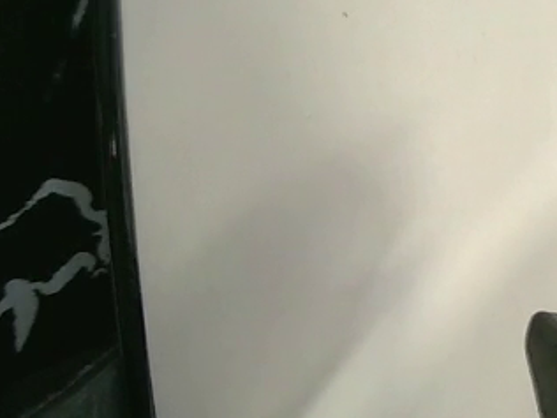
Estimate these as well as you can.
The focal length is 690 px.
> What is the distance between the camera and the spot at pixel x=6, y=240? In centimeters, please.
The range from the camera to the spot at pixel x=6, y=240 is 13.2 centimeters.
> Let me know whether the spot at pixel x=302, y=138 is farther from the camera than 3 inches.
yes
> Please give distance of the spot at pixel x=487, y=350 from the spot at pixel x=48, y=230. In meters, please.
The straight-line distance between the spot at pixel x=487, y=350 and the spot at pixel x=48, y=230 is 0.153 meters.
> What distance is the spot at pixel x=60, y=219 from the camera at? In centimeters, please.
From the viewpoint of this photo, the spot at pixel x=60, y=219 is 13.9 centimeters away.
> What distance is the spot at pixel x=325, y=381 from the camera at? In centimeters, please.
Relative to the camera, the spot at pixel x=325, y=381 sits at a depth of 17.9 centimeters.
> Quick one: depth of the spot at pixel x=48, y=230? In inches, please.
The spot at pixel x=48, y=230 has a depth from the camera of 5.4 inches.
